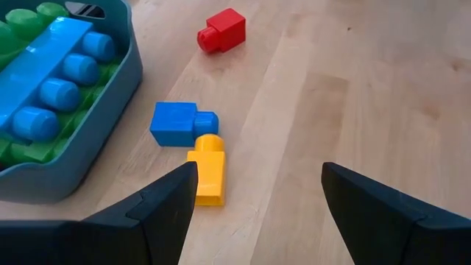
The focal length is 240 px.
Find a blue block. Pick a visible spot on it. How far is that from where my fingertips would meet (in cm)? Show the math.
Where the fingertips would meet: pixel (259, 176), depth ≈ 11.0 cm
Blue block: pixel (180, 124), depth ≈ 21.3 cm
Ahead = object depth - fingertip depth = 21.3 - 11.0 = 10.3 cm
Right of the fingertips ≈ -6.1 cm
Down from the fingertips ≈ -2.9 cm
Total distance = sqrt(ahead^2 + right^2 + down^2) = sqrt(10.3^2 + (-6.1)^2 + (-2.9)^2) = 12.3 cm
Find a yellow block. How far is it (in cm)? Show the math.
Location: (208, 154)
Edges: (206, 135), (206, 205)
Apparent span = 205 - 135 = 70 px
True span ≈ 5.9 cm
Distance from the camera = focal length * true span / apparent span = 240 * 5.9 / 70 = 20.2 cm
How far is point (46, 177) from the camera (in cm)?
17.4
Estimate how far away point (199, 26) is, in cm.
33.0
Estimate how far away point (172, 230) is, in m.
0.077
